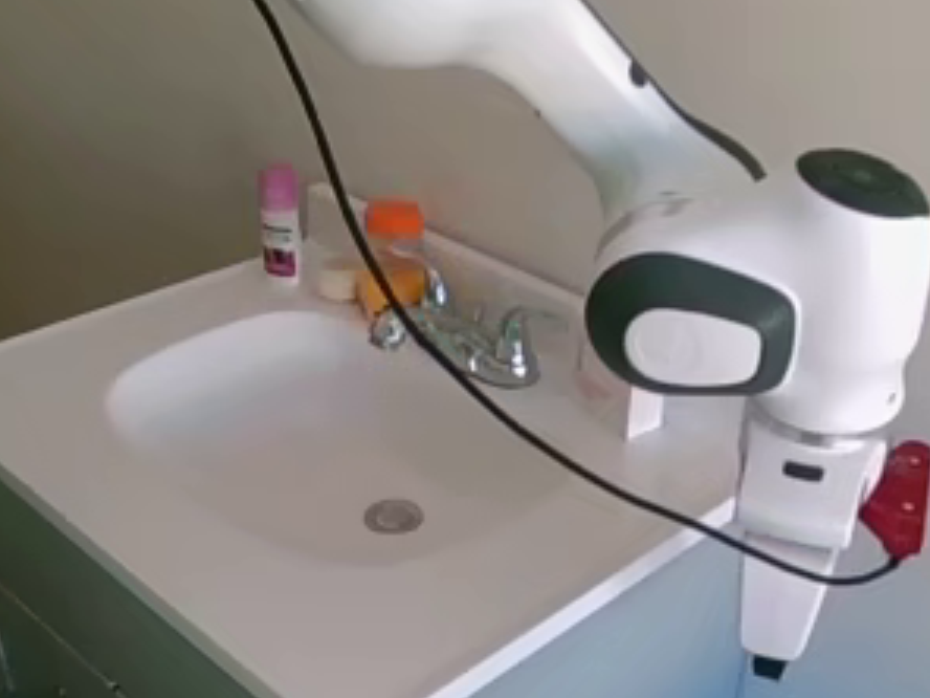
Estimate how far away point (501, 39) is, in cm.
61.3
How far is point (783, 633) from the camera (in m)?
0.675
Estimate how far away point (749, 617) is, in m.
0.678
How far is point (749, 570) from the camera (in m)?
0.663
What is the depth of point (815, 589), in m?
0.655
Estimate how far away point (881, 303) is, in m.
0.605
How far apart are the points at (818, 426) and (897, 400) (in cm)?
4.4
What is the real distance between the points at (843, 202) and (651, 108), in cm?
14.9
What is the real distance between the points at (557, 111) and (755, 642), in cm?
31.3
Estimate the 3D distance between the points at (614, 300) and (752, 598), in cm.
18.1
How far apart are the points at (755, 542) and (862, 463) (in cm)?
7.1
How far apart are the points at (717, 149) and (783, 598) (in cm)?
25.9
